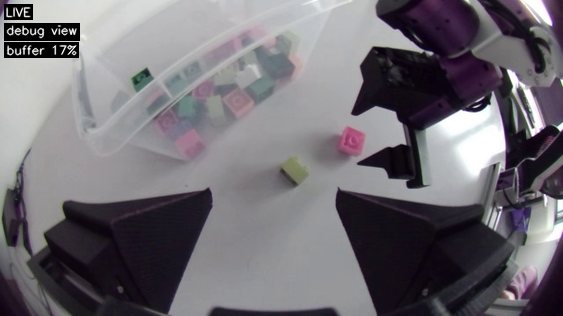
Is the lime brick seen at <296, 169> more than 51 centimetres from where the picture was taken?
No
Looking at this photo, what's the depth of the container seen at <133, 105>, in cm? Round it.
10 centimetres
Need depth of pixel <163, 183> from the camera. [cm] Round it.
25 centimetres
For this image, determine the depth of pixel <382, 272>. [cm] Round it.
6 centimetres
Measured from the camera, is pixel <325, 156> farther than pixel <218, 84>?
Yes
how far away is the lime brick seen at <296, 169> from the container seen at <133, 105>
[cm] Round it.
19 centimetres
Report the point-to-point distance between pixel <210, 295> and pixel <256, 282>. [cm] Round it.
7 centimetres
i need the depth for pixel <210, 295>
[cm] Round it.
21 centimetres
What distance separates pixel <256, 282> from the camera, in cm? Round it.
22 centimetres
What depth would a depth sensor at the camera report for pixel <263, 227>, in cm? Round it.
24 centimetres
